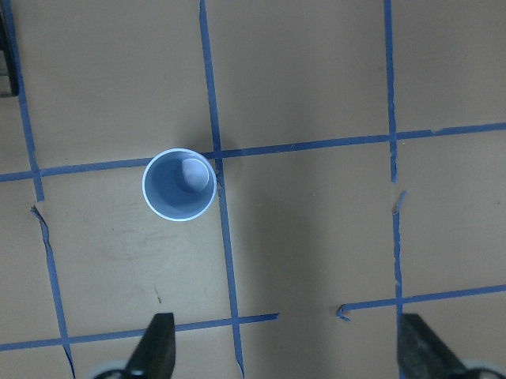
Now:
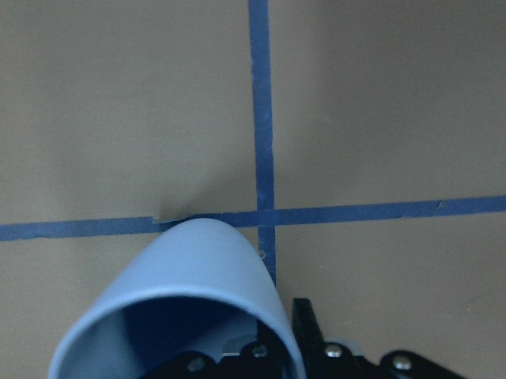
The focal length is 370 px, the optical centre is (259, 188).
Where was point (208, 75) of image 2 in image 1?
[188, 86]
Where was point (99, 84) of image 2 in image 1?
[139, 90]
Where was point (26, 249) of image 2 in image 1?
[99, 171]
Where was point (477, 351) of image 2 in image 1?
[333, 228]
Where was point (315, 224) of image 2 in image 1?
[240, 156]
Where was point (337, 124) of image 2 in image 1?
[247, 107]
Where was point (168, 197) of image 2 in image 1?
[169, 143]
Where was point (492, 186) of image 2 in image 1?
[324, 135]
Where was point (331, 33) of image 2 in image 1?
[241, 67]
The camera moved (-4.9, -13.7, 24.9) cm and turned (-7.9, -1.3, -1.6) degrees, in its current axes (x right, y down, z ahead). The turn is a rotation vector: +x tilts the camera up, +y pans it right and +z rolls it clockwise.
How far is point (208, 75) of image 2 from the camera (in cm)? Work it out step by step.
In image 1: (188, 86)
Lens distortion: small
With the camera's turn undone = (188, 86) rotated by (7.9, 1.3, 1.6) degrees = (197, 27)
Parallax in y = 27 - 75 = -48 px
Pixels from centre = 27 - 188 = -161 px
Depth = (focal length * move down - pixels from centre * move ahead) / parallax = (370 * (-13.7) - (-161) * 24.9) / (-48) = (-5069 - (-4008.9)) / (-48) = -1060.1 / (-48) = 22.1 cm
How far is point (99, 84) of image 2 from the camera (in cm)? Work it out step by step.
In image 1: (139, 90)
Lens distortion: small
With the camera's turn undone = (139, 90) rotated by (7.9, 1.3, 1.6) degrees = (146, 30)
Parallax in y = 30 - 84 = -54 px
Pixels from centre = 30 - 188 = -158 px
Depth = (focal length * move down - pixels from centre * move ahead) / parallax = (370 * (-13.7) - (-158) * 24.9) / (-54) = (-5069 - (-3934.2)) / (-54) = -1134.8 / (-54) = 21.0 cm
